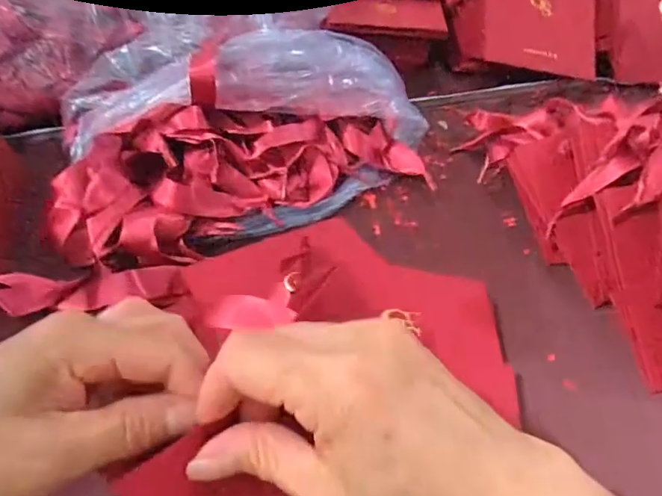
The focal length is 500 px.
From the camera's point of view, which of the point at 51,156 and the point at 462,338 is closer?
the point at 462,338

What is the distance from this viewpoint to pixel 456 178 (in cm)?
47.3

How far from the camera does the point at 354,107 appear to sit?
0.447 m

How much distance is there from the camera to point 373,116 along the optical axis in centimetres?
45.4

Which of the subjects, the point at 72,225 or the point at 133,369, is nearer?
the point at 133,369

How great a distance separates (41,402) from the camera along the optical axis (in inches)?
6.94

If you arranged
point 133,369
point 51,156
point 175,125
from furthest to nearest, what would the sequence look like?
point 51,156, point 175,125, point 133,369

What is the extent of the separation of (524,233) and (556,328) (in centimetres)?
9.0

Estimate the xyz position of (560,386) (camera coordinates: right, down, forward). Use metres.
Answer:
(0.153, 0.093, 0.334)

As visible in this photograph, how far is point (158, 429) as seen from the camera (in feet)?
0.614

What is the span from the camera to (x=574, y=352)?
0.351 m

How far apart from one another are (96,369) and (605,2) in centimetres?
70.9

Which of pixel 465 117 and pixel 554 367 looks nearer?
pixel 554 367

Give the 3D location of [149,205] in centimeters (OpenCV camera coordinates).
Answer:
(-13.7, -3.2, 37.7)

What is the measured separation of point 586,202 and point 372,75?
218 mm

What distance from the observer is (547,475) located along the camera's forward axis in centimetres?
15.7

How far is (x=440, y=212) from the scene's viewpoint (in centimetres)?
44.0

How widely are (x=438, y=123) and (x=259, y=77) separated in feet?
0.697

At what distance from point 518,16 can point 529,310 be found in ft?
1.345

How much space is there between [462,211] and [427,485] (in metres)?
0.324

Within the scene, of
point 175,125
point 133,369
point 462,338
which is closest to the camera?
point 133,369

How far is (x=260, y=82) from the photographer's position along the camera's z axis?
0.437 m

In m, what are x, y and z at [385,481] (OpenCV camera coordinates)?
(0.016, 0.068, 0.145)
